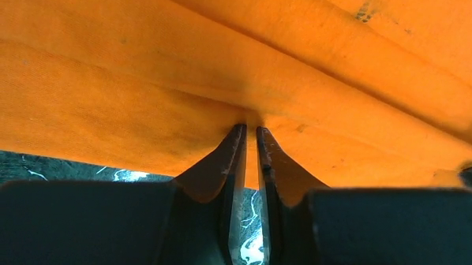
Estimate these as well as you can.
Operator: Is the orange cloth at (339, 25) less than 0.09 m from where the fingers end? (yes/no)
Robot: yes
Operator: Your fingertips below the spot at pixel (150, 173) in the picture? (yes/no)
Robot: no
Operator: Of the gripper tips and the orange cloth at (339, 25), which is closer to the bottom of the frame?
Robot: the gripper tips
